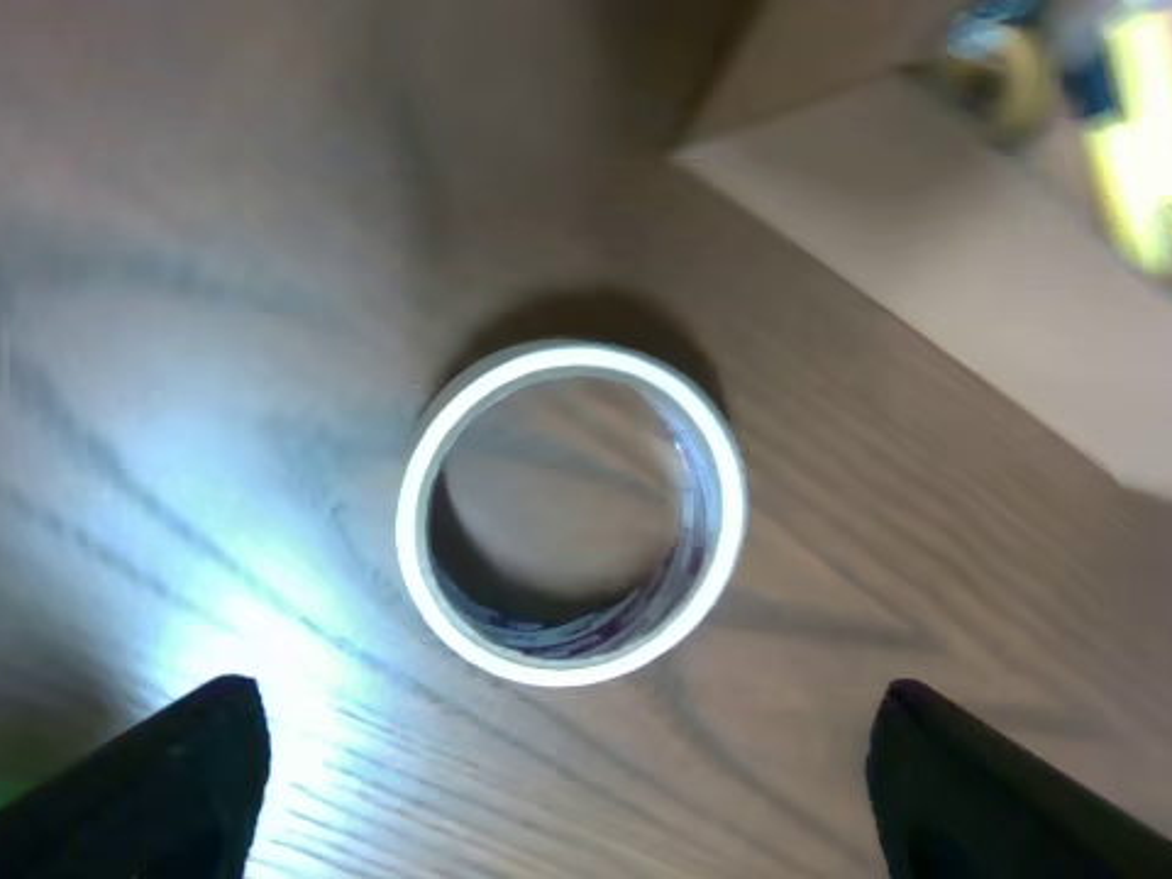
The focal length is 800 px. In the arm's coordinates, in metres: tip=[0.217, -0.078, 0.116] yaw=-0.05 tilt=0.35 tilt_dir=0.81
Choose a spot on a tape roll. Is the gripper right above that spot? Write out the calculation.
Tape roll: at (592, 648)
Where the gripper would land: (450, 473)
Gap right in the picture ≈ 0.036 m
Gap up in the picture ≈ -0.046 m
Picture right, in the arm's axes = (cos(yaw), sin(yaw)) = (cos(-0.05), sin(-0.05)) = (0.999, -0.050)
Picture up, in the arm's axes = (-sin(yaw), cos(yaw)) = (0.050, 0.999)
Move = gap right × picture right + gap up × picture up = 0.036 × (0.999, -0.050) + (-0.046) × (0.050, 0.999) = (0.034, -0.048) m
Target = tip + move = (0.217, -0.078) + (0.034, -0.048) = (0.251, -0.126) m
Distance to move = √(0.034² + (-0.048)²) = 0.059 m
Lined up (within 0.02 m)? 0.059 ≥ 0.02, so no
